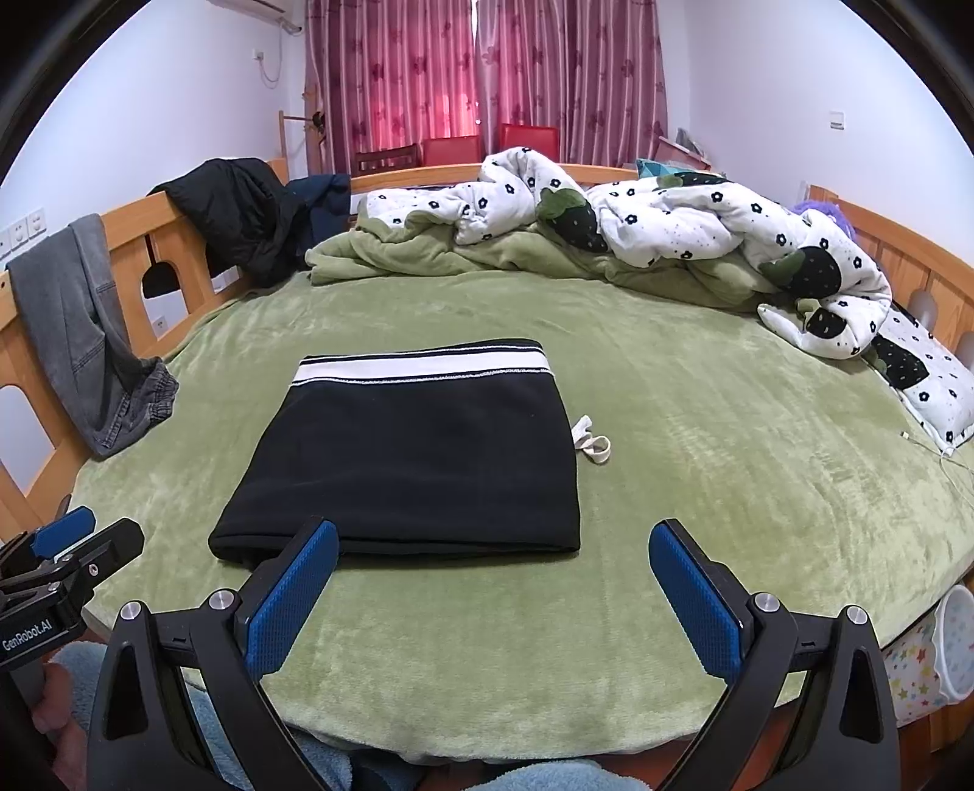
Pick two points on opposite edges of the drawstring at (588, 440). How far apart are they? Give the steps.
True size ≈ 5.2 cm
Edge pixels: (574, 424), (607, 461)
Size in pixels = √((607 - 574)² + (461 - 424)²) = 50 px
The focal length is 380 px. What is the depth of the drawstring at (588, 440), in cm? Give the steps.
Distance = focal length × true size / size in pixels = 380 × 5.2 / 50 = 39.5 cm
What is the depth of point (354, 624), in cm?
24.0
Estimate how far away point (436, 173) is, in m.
0.963
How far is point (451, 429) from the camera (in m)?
0.352
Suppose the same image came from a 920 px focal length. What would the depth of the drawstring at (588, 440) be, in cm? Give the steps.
Distance = focal length × true size / size in pixels = 920 × 5.2 / 50 = 95.7 cm
